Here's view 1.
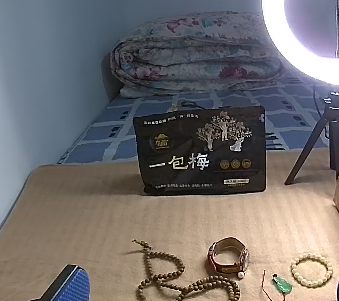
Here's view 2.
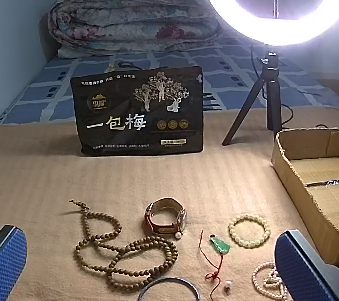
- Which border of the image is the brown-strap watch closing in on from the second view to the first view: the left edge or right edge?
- Right edge.
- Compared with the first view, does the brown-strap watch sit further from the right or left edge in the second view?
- Right.
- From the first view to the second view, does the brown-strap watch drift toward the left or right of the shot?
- Left.
